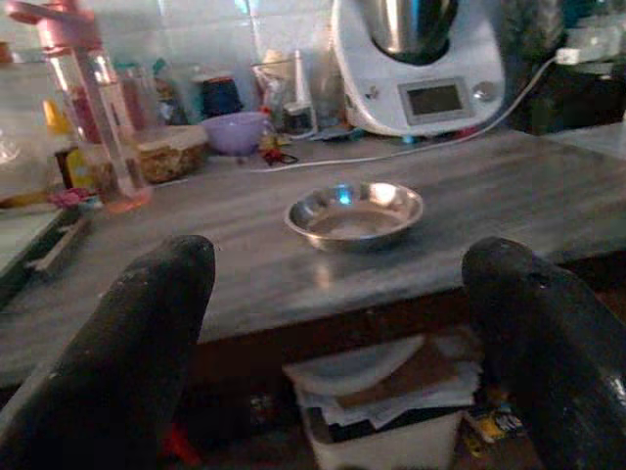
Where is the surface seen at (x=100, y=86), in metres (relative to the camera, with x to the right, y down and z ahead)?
(-0.274, -0.185, 0.503)

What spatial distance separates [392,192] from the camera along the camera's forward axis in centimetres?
43.4

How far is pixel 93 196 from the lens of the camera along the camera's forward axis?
58.9 cm

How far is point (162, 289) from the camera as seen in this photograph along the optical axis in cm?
7.3

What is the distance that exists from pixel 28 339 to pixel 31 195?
33.0cm

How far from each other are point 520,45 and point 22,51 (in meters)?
0.96

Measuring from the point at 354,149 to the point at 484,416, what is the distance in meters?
0.60

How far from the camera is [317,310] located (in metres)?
0.33

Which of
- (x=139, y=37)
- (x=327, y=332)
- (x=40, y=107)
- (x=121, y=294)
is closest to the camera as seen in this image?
(x=121, y=294)

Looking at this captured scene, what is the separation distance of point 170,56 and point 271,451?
90.5 cm

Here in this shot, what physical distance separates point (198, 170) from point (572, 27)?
0.77m

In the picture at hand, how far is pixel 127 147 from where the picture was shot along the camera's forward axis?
0.55 metres

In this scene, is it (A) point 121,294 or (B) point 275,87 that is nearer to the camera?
(A) point 121,294

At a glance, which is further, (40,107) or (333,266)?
(40,107)

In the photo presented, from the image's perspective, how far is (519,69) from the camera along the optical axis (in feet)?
2.83

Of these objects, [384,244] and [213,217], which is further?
[213,217]

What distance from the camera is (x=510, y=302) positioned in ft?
0.27

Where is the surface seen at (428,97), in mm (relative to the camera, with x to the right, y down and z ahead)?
(196, -235, 694)

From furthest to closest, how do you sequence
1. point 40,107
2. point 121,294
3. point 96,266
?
1. point 40,107
2. point 96,266
3. point 121,294

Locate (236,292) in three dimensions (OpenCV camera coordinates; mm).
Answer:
(-69, 52, 346)

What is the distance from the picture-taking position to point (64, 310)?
34.9 cm

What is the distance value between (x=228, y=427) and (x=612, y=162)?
0.94m

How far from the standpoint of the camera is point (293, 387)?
79.8cm
